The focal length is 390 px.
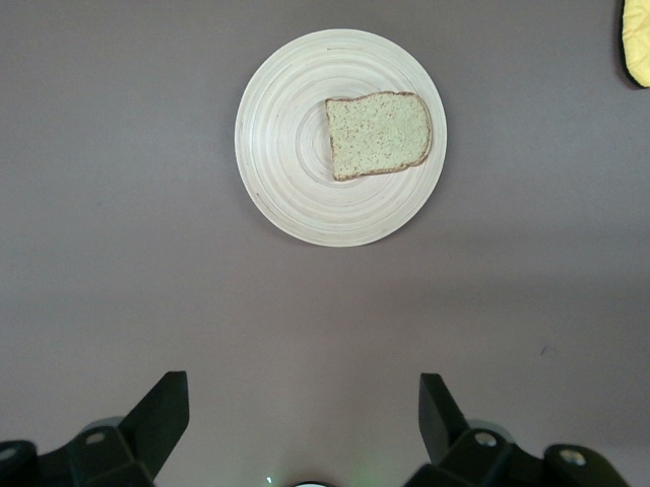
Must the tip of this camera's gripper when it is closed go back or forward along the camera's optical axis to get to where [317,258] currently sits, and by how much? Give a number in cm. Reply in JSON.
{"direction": "forward", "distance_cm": 46.4}

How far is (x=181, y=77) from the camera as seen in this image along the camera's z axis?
0.590m

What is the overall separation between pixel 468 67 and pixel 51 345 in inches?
31.97

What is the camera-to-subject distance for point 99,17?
58.0cm

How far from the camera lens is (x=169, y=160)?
61.1 cm

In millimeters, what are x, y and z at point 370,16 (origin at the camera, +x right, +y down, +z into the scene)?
(61, -337, 569)

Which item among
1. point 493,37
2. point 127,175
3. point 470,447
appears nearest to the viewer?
point 470,447

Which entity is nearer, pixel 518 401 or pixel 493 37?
pixel 493 37

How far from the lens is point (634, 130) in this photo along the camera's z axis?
0.576 meters

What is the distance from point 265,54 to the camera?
58.3cm

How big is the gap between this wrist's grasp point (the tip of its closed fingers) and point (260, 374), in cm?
53.1

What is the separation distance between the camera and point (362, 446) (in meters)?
0.677

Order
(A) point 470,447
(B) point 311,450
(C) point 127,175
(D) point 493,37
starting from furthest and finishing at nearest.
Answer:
(B) point 311,450 → (C) point 127,175 → (D) point 493,37 → (A) point 470,447

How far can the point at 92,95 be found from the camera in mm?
598

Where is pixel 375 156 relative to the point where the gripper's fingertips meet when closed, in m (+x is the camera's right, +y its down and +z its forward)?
(0.077, -0.192, 0.398)

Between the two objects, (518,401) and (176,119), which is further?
(518,401)

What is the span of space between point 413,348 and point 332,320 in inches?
5.57

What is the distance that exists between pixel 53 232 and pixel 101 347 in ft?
0.676

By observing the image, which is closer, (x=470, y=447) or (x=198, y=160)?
(x=470, y=447)

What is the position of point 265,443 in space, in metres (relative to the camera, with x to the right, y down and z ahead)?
(-0.109, 0.343, 0.684)

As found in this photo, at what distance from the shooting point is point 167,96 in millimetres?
596

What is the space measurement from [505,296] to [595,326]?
15.5 cm

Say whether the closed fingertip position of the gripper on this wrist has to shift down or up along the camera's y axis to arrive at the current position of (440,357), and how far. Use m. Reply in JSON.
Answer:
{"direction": "down", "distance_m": 0.118}

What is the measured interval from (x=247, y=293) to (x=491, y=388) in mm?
432

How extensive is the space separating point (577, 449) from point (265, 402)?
25.01 inches

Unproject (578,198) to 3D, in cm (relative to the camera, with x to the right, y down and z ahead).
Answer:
(38.1, -7.6, 59.5)

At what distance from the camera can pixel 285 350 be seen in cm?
65.4
